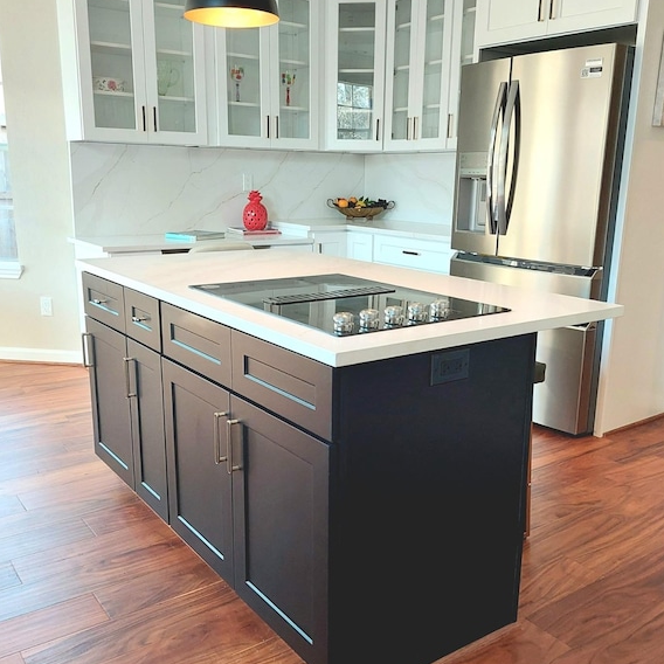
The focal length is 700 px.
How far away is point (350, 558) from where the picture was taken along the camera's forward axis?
5.13 ft

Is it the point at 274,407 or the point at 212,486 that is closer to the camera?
the point at 274,407

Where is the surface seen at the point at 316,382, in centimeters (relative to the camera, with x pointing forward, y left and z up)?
(149, 3, -11)

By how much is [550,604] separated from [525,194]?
1960mm

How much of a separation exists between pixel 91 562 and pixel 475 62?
9.65ft

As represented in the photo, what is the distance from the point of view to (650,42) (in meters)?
3.03

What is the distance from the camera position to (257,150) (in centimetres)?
483

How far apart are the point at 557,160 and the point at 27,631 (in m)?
2.78

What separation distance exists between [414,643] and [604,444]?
6.41 ft

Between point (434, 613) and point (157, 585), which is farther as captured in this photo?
point (157, 585)

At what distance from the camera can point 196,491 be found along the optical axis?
210 centimetres

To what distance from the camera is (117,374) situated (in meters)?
2.56

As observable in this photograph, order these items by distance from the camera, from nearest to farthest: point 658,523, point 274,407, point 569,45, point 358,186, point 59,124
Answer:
point 274,407 < point 658,523 < point 569,45 < point 59,124 < point 358,186

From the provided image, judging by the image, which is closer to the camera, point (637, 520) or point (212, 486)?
point (212, 486)

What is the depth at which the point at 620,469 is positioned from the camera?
10.0ft

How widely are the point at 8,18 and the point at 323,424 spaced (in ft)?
12.5

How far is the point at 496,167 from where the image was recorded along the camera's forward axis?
3.40 metres

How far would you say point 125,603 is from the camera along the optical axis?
6.81 ft

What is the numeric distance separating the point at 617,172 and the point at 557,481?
55.3 inches

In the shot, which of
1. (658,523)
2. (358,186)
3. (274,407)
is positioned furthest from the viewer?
(358,186)

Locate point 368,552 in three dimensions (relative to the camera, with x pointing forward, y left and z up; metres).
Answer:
(1.60, -0.08, -0.51)

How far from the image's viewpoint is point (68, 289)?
4.53 metres

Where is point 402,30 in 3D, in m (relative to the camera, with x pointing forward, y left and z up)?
(4.49, -0.45, 1.93)
